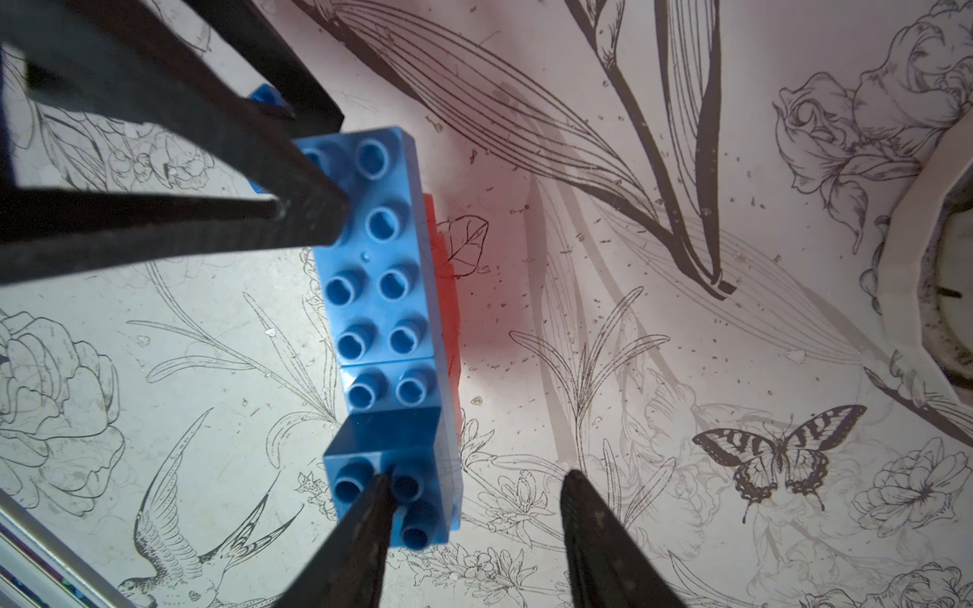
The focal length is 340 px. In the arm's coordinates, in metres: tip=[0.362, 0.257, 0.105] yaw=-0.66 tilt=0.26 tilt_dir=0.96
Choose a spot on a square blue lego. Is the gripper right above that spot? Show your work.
Square blue lego: at (397, 442)
Going straight down, the gripper lands at: (483, 358)
Offset right in the picture ~ -0.023 m
Offset up in the picture ~ 0.012 m (measured in the arm's xy plane; from this camera angle, the point appears below the landing spot)
Picture right, in the arm's axes = (cos(yaw), sin(yaw)) = (cos(-0.66), sin(-0.66)) = (0.790, -0.613)
Picture up, in the arm's axes = (-sin(yaw), cos(yaw)) = (0.613, 0.790)
Move = offset right * picture right + offset up * picture up = -0.023 * (0.790, -0.613) + 0.012 * (0.613, 0.790) = (-0.011, 0.024) m
New position = tip + move = (0.362, 0.257) + (-0.011, 0.024) = (0.351, 0.281) m
Length of the move = sqrt((-0.011)**2 + 0.024**2) = 0.026 m
Lined up (within 0.02 m)? 0.026 >= 0.02, so no
